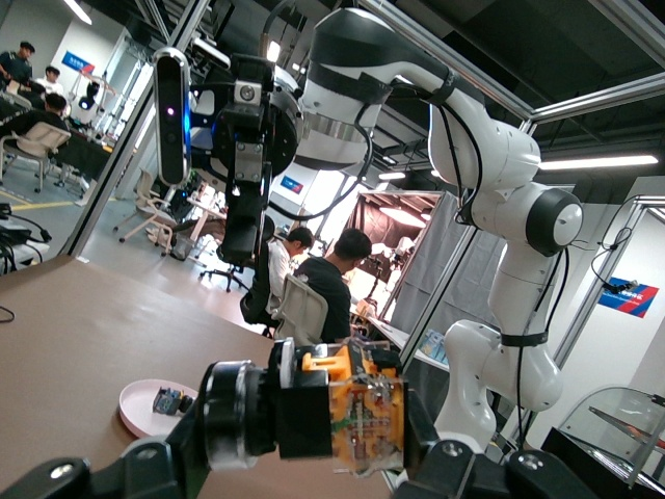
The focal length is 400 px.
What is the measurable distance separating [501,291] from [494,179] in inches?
8.59

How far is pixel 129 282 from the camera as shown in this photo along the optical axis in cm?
127.3

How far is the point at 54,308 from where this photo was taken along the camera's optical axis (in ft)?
2.879

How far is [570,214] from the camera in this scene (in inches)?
24.30

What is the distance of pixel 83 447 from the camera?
55.6 cm

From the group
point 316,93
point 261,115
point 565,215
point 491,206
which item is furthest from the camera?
point 491,206

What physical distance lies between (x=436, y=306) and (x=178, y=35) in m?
1.250

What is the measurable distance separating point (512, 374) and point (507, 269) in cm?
19.7

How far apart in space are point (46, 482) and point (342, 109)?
0.440 metres

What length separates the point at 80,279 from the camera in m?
1.104

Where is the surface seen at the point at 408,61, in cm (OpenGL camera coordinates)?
(8.8, 23.0, -48.0)

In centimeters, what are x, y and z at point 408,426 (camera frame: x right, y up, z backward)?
(2.3, -5.5, -12.8)

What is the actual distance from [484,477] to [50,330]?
0.918 m

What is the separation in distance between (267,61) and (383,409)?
30.2 centimetres

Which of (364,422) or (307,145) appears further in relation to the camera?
(307,145)

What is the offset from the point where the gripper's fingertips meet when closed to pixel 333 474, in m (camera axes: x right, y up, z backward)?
(0.005, -0.379, -0.638)

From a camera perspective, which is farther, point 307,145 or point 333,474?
point 333,474

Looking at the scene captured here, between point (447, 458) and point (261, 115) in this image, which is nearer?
point (447, 458)

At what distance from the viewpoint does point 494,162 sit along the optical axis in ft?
1.962

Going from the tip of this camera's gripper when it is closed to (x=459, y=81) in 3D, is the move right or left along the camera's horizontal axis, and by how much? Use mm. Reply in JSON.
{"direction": "right", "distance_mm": 176}

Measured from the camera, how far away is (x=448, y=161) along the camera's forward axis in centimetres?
62.5

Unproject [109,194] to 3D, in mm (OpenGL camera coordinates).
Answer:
(-683, 179, -1209)

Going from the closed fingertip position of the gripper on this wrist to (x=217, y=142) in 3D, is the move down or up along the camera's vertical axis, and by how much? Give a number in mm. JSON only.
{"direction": "up", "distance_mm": 156}

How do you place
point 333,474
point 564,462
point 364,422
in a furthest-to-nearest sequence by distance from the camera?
point 564,462, point 333,474, point 364,422

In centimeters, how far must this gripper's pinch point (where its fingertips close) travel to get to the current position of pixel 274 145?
25.9

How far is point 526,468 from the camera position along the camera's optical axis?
99mm

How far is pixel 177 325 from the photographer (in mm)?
1132
